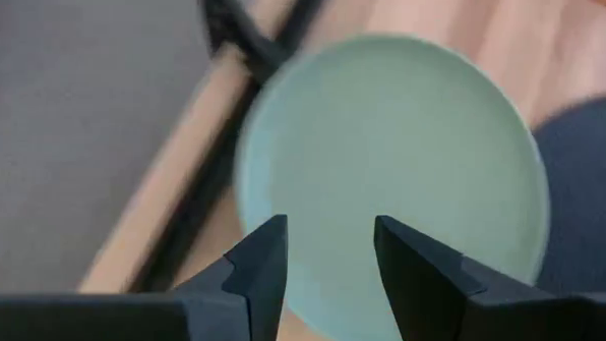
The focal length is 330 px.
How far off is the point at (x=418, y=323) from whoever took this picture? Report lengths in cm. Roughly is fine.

7

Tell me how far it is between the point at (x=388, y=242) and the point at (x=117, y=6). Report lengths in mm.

1193

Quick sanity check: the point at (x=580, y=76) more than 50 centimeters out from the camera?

No

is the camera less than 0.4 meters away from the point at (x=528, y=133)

Yes

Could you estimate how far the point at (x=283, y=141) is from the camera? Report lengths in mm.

213

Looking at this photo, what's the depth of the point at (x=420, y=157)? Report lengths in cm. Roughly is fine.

23

